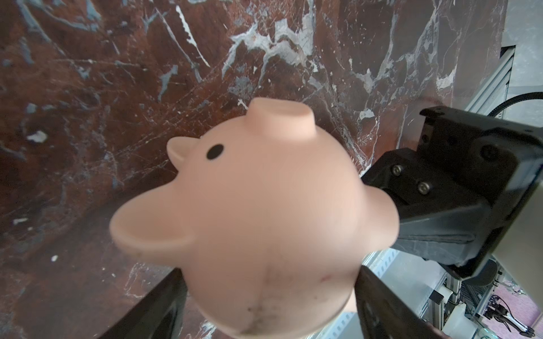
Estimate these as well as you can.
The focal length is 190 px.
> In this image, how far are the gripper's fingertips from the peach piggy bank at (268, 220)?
1.9 inches
